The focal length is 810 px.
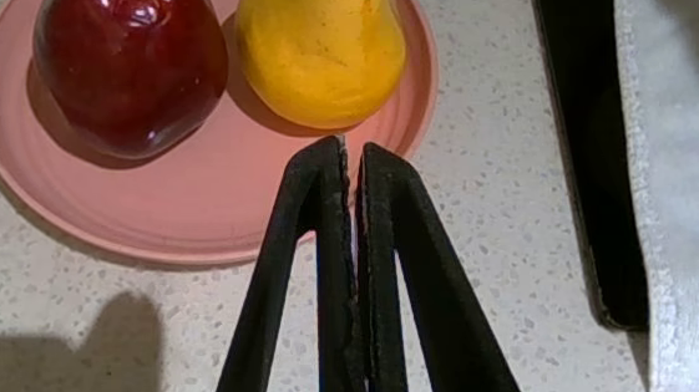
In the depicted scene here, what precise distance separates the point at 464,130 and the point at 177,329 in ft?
0.53

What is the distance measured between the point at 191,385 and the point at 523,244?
0.15m

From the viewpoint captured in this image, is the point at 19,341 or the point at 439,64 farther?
the point at 439,64

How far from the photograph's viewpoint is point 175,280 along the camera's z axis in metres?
0.32

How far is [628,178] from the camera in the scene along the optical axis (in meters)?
0.36

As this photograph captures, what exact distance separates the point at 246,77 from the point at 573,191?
152 millimetres

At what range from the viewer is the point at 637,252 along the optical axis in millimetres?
347

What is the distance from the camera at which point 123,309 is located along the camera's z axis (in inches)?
12.34

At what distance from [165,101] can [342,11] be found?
7.5 cm

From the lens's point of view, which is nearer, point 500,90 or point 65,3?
point 65,3

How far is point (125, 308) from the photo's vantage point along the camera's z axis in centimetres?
31.3

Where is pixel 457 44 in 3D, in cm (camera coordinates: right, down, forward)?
(5.2, -7.5, 40.6)

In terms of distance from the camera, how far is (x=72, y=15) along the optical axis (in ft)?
0.92

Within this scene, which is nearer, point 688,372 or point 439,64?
point 688,372

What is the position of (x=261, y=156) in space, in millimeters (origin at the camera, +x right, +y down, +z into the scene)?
(-40, -17, 350)

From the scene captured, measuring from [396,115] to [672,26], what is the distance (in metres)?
0.15

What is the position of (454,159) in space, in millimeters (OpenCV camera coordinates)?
(45, -16, 368)

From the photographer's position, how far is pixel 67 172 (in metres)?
0.34

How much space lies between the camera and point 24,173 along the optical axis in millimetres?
322

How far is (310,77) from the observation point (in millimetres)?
323

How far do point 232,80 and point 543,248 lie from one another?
155 mm
